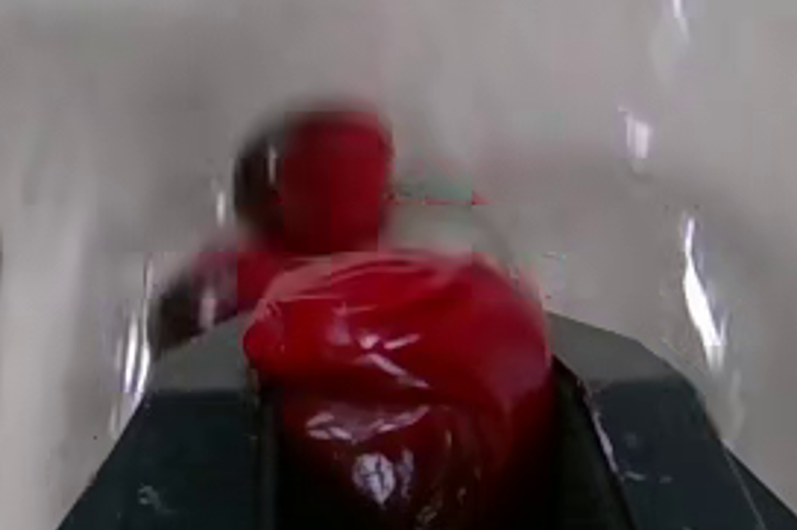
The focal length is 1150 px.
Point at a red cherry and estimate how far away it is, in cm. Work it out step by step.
Pixel: (314, 171)
Edge pixels: (235, 180), (388, 180)
Size in the image = 388 − 235 = 153 px
Actual size ≈ 3.0 cm
Depth = focal length × actual size ÷ size in the image = 1150 × 3.0 ÷ 153 = 22.5 cm
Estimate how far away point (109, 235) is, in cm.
23.5
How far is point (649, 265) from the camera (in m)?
0.22
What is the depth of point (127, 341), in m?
0.22
